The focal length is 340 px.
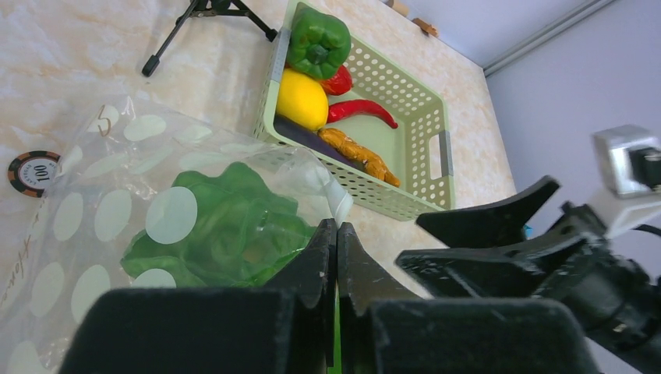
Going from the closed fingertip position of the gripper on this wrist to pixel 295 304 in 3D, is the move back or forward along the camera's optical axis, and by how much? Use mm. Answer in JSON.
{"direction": "back", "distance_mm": 112}

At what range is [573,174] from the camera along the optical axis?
0.747 metres

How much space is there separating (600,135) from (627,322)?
0.124 m

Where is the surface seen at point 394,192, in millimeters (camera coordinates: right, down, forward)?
(71, 6, 410)

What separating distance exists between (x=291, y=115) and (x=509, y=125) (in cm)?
73.5

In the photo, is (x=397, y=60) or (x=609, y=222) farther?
(x=397, y=60)

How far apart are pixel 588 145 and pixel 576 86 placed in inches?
5.94

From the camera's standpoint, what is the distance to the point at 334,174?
1.276 ft

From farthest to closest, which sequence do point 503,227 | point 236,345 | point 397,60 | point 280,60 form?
point 397,60 > point 280,60 > point 503,227 > point 236,345

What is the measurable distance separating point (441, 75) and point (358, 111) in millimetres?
364

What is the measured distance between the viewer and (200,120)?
1.214ft

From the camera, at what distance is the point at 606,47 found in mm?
754

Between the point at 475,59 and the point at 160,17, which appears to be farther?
the point at 475,59

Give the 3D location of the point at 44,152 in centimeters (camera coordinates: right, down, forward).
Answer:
(-24.2, -2.9, 27.6)

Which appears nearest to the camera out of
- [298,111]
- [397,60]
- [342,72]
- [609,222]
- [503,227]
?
[609,222]

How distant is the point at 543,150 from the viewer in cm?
83.0

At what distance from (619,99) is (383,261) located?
2.198 feet

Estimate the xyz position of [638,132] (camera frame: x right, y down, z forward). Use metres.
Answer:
(0.187, -0.034, 0.206)

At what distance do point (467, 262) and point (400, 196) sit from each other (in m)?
0.198

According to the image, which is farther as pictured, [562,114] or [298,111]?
[562,114]

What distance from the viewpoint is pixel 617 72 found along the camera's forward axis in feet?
2.393

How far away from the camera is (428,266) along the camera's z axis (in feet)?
0.794

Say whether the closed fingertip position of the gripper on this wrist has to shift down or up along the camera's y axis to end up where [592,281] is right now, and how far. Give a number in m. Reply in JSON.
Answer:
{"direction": "down", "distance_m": 0.043}

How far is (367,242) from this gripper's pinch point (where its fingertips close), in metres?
0.325

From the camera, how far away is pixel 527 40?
883 millimetres

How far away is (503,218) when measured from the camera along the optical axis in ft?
0.962

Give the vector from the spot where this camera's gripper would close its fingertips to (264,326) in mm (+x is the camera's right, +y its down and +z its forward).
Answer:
(-7, -6, -118)
